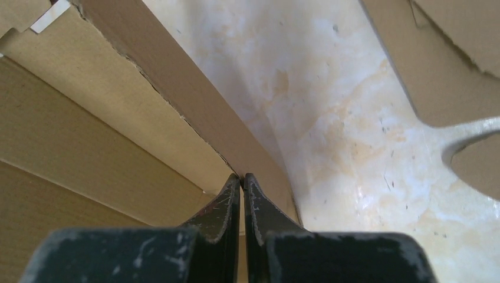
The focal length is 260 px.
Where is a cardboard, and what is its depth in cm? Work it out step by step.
Location: (59, 144)
Endpoints: (65, 187), (108, 125)
Apparent size = √((108 − 65)² + (187 − 125)²) = 75 px
Real size ≈ 4.7 cm
Distance from the camera = focal length × real size ÷ apparent size = 260 × 4.7 ÷ 75 = 16.3 cm
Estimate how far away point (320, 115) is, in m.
0.205
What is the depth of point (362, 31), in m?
0.181
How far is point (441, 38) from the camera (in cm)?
15.6
